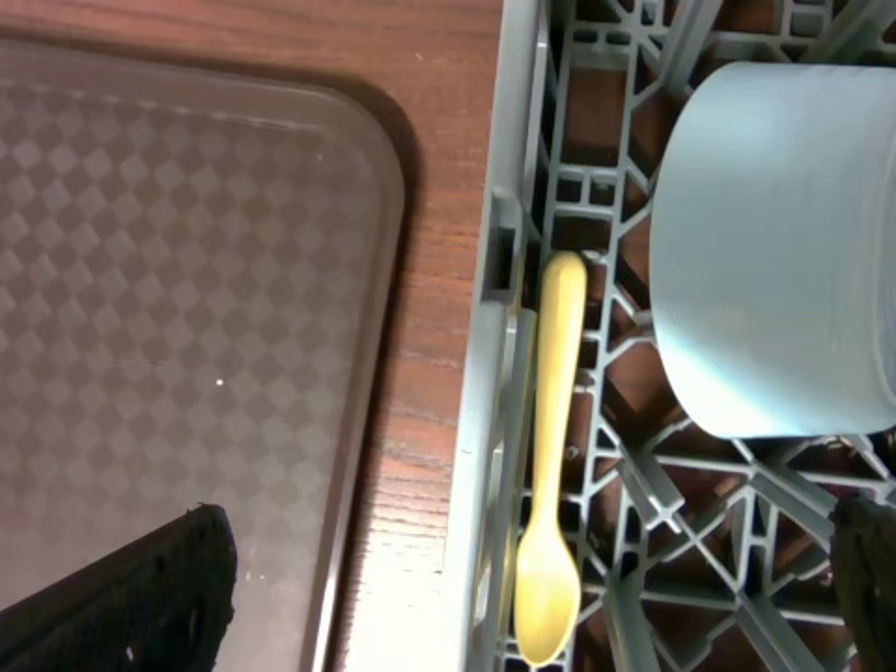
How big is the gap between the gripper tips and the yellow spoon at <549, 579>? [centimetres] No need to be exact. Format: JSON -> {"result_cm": 16}
